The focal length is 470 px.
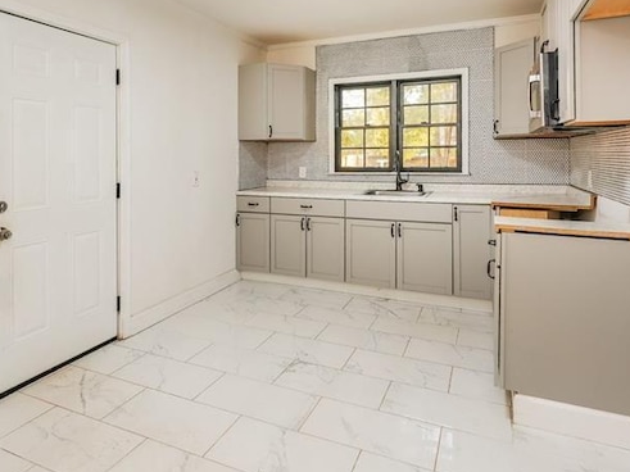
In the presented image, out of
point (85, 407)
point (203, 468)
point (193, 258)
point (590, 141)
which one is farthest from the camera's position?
point (193, 258)

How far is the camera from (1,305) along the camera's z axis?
239cm

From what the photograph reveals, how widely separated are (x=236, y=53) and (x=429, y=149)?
6.95ft

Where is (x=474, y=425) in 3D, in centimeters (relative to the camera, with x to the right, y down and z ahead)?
(74, 88, 221)

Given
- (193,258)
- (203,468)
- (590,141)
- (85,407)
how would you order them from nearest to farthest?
(203,468) → (85,407) → (590,141) → (193,258)

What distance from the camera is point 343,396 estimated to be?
246 centimetres

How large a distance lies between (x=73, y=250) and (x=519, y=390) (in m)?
2.60

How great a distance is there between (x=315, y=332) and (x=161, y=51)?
2388 millimetres

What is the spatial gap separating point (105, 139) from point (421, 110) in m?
2.97

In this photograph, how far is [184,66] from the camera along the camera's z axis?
3765 mm

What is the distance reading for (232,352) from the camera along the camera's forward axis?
3.02 m

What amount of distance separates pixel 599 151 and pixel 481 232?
1.07m

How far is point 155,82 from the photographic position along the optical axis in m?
3.43

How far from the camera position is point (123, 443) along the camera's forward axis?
6.58 ft

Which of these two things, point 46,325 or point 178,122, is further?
point 178,122

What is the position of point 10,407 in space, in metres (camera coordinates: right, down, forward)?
(-1.53, 0.86, 2.29)

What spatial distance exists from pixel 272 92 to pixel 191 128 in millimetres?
1103

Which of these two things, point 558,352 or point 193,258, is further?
point 193,258

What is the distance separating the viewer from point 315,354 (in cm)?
300

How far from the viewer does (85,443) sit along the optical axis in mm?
1999

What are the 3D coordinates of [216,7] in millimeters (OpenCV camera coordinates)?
(-808, -1865, 3785)

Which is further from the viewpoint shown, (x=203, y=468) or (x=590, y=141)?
(x=590, y=141)

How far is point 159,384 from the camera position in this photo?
2.56m
